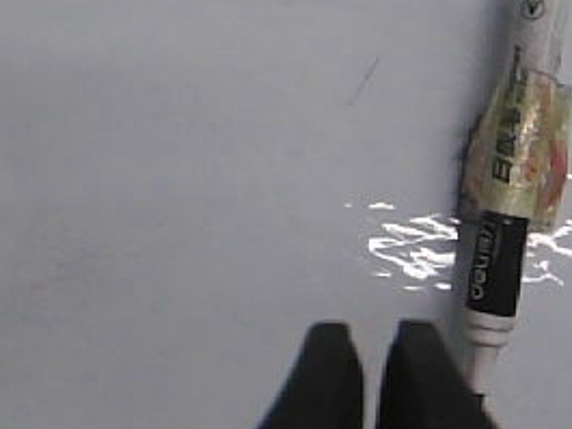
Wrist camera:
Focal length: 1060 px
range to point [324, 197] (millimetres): 315
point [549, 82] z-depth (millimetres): 289
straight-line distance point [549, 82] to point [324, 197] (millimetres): 74
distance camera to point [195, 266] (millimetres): 317
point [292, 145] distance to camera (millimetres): 315
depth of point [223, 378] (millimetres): 317
